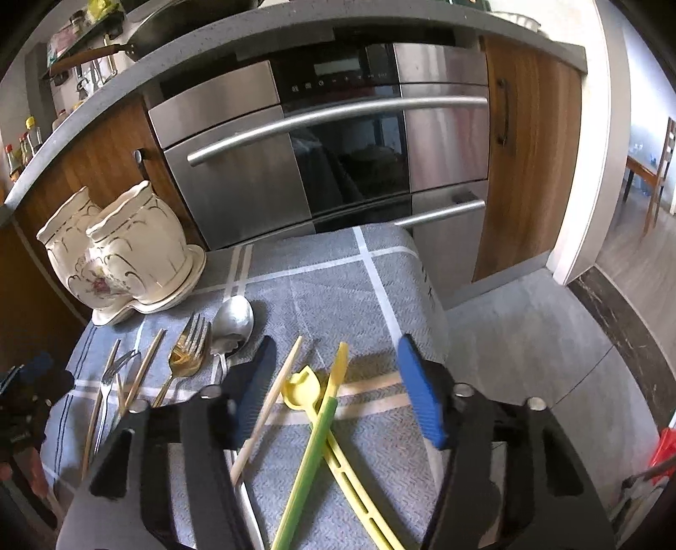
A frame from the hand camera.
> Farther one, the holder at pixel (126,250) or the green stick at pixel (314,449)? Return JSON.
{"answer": "holder"}
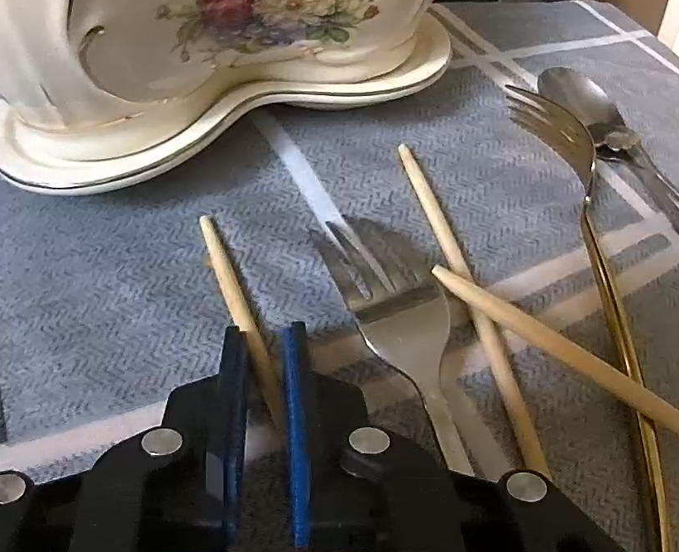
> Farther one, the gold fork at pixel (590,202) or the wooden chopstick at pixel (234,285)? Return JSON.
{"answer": "gold fork"}
